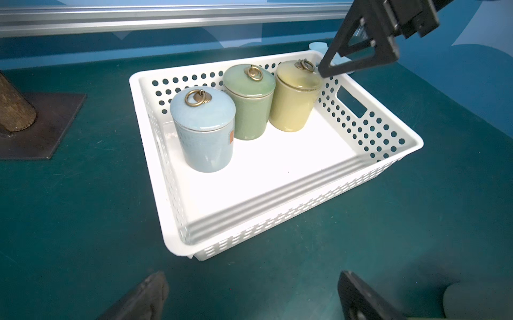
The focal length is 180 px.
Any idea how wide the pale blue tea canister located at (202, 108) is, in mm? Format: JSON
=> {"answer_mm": 71}
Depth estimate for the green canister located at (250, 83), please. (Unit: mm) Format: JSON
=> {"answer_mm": 242}
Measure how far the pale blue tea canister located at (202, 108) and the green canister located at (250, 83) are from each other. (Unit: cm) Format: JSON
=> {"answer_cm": 7.9}
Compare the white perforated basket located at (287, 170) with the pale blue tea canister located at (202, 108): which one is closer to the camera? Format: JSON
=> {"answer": "pale blue tea canister"}
